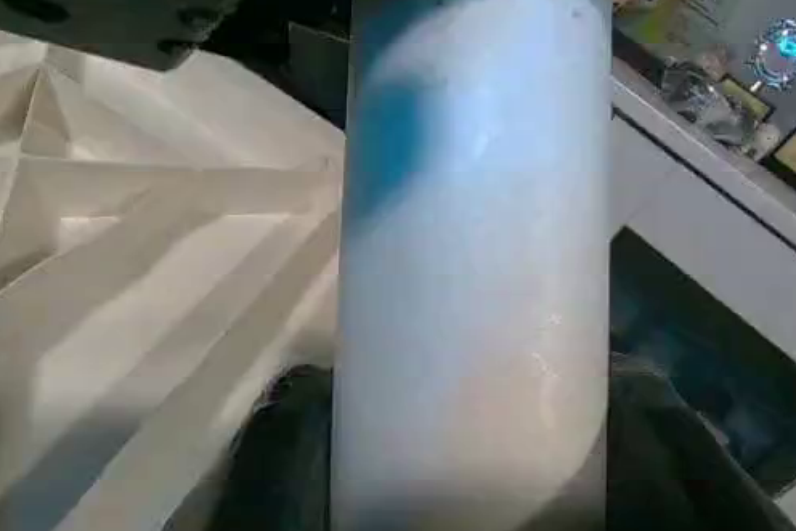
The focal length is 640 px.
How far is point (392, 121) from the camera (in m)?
0.084
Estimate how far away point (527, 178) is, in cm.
8.0
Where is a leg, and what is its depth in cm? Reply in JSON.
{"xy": [472, 310], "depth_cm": 7.8}
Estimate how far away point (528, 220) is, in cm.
8.0
